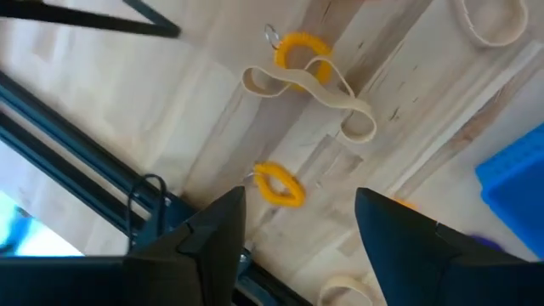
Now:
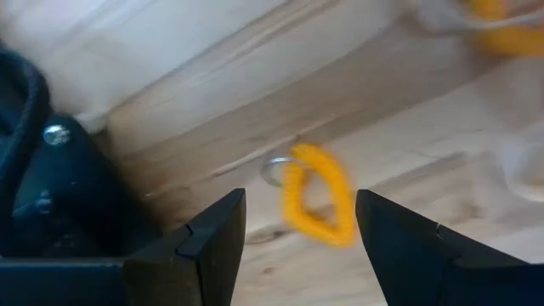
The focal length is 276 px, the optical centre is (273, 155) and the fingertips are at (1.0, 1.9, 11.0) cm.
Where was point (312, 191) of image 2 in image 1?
[274, 183]
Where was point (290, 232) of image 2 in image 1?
[278, 208]
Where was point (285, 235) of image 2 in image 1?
[277, 211]
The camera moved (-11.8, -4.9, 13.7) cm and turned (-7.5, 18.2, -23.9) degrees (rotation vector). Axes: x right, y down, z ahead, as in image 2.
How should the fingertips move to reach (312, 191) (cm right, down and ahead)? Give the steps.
Same point in image 1: (274, 183)
Lens distortion: small
With the camera's turn undone = (274, 183) rotated by (7.5, -18.2, 23.9) degrees = (181, 127)
Parallax in x = 181 − 312 = -131 px
Pixels from centre = 181 − 273 = -92 px
Depth = (focal length × move right − pixels from centre × move ahead) ÷ parallax = (276 × (-11.8) − (-92) × 13.7) ÷ (-131) = (-3256.8 − (-1260.4)) ÷ (-131) = -1996.4 ÷ (-131) = 15.2 cm
Right of the camera = (x − centre x) × depth ÷ focal length = (312 − 273) × 15.2 ÷ 276 = 2.1 cm
Down from the camera = (y − centre y) × depth ÷ focal length = (191 − 155) × 15.2 ÷ 276 = 2.0 cm
From the fingertips = (right, down, depth) − fingertips = (2.1, 2.0, 15.2) − (1.0, 1.9, 11.0) = (1.1, 0.1, 4.2) cm
If I closed now, would that point be between the fingertips? no
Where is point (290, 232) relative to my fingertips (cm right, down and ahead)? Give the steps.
Same point in image 1: (278, 208)
Lens distortion: small
With the camera's turn undone = (278, 208) rotated by (7.5, -18.2, 23.9) degrees = (175, 153)
Parallax in x = 175 − 290 = -115 px
Pixels from centre = 175 − 273 = -98 px
Depth = (focal length × move right − pixels from centre × move ahead) ÷ parallax = (276 × (-11.8) − (-98) × 13.7) ÷ (-115) = (-3256.8 − (-1342.6)) ÷ (-115) = -1914.2 ÷ (-115) = 16.6 cm
Right of the camera = (x − centre x) × depth ÷ focal length = (290 − 273) × 16.6 ÷ 276 = 1.0 cm
Down from the camera = (y − centre y) × depth ÷ focal length = (232 − 155) × 16.6 ÷ 276 = 4.6 cm
From the fingertips = (right, down, depth) − fingertips = (1.0, 4.6, 16.6) − (1.0, 1.9, 11.0) = (0.0, 2.7, 5.6) cm
If I closed now, would that point be between the fingertips? no
